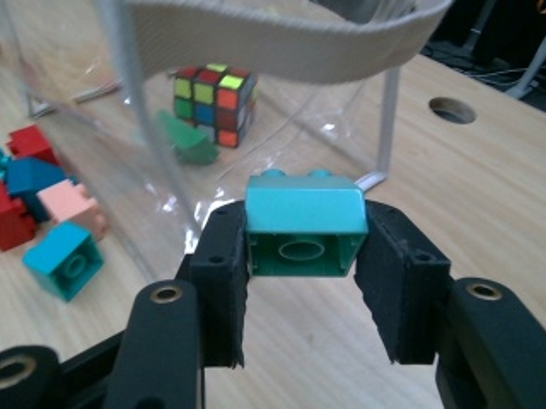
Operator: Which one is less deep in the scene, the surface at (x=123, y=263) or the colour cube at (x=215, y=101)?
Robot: surface at (x=123, y=263)
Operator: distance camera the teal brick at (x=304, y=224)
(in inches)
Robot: 3.6
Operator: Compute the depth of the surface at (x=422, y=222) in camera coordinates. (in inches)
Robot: 11.0
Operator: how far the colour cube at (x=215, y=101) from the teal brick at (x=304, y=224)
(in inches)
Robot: 8.5
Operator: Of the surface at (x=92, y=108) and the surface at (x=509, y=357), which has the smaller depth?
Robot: surface at (x=509, y=357)
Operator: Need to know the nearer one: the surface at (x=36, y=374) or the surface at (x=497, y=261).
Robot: surface at (x=36, y=374)
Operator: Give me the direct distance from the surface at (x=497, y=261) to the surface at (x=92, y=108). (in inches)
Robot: 14.0
